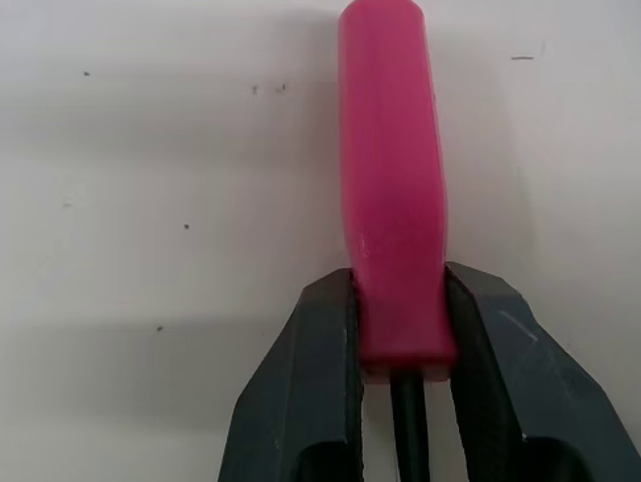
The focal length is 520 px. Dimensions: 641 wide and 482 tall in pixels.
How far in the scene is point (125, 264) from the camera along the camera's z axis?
108 mm

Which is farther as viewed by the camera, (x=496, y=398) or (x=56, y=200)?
(x=56, y=200)

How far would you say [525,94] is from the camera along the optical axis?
0.130 metres

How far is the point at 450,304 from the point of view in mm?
85

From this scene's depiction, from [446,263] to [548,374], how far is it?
0.109ft

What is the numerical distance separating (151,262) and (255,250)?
0.021 meters

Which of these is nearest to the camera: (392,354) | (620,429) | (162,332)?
(620,429)

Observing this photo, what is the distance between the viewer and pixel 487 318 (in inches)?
2.84

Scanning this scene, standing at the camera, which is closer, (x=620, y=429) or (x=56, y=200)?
(x=620, y=429)

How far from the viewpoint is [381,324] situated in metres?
0.084

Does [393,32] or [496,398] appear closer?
[496,398]

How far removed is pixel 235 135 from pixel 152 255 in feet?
0.105

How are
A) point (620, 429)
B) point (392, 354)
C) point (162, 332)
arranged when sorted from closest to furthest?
point (620, 429) → point (392, 354) → point (162, 332)

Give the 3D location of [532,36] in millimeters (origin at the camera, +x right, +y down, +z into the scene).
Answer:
(58, -56, 138)

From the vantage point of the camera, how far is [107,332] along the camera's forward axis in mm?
103

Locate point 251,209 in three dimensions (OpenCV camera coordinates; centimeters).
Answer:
(-1.4, -0.7, 11.0)

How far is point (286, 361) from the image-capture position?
70 mm

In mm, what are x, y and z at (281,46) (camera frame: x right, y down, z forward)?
(-9, -48, 127)

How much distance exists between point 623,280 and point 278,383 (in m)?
0.086

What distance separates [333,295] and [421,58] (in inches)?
2.21

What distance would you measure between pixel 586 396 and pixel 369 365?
33 millimetres

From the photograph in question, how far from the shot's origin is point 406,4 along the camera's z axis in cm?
11.3

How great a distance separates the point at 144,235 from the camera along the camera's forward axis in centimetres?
11.0
